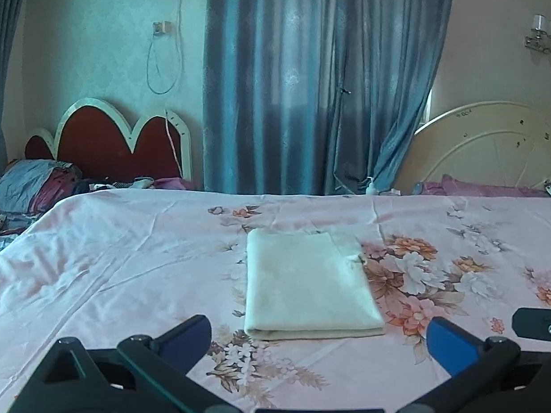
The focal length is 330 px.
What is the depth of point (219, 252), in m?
0.61
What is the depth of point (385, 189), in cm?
200.3
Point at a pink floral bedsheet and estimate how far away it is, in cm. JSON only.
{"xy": [106, 259], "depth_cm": 55.2}
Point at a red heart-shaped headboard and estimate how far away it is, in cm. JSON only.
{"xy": [120, 138], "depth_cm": 177.6}
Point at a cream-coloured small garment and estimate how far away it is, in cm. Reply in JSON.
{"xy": [307, 283], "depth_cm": 47.4}
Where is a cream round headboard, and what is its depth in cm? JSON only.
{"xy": [507, 147], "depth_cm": 199.6}
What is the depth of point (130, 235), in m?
0.65
